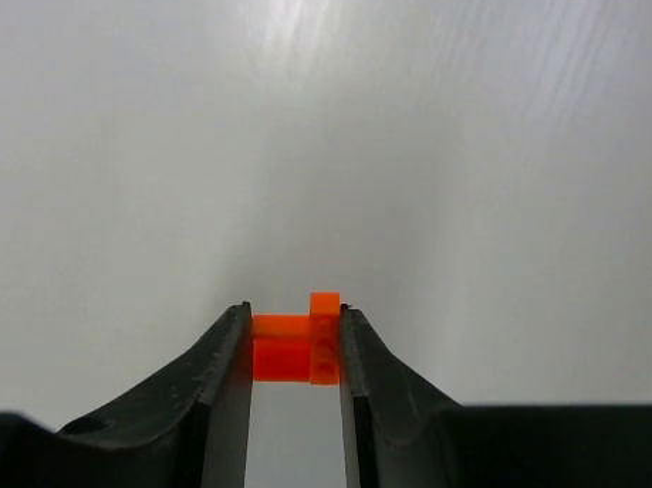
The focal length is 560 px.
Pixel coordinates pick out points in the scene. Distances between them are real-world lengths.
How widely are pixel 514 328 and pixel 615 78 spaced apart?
0.096 metres

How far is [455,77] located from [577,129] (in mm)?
47

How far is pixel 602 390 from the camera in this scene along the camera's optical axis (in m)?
0.220

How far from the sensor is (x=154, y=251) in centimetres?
20.5

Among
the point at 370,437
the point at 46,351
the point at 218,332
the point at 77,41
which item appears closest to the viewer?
the point at 370,437

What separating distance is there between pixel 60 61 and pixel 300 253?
0.105m

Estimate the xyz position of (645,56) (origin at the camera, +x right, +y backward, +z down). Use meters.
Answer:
(0.108, -0.188, -0.064)

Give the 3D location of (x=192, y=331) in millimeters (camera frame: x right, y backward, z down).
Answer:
(-51, -213, 34)

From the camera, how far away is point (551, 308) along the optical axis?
0.693ft

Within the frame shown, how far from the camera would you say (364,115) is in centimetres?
19.3

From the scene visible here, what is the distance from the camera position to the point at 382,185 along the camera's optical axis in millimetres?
199

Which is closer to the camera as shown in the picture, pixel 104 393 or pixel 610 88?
pixel 610 88

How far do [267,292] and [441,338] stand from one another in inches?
2.71

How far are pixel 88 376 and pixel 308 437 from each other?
0.091 m

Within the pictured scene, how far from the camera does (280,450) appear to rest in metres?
0.226

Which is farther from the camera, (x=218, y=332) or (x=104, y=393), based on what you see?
(x=104, y=393)

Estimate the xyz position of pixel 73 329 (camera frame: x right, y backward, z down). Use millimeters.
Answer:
(-97, -212, 33)

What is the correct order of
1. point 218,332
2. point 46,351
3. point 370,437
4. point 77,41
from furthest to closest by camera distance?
1. point 46,351
2. point 77,41
3. point 218,332
4. point 370,437

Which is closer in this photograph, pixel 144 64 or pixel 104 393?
pixel 144 64

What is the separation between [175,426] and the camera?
7.0cm

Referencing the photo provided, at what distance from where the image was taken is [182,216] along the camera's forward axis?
20.1cm

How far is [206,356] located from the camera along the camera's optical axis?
4.16 inches
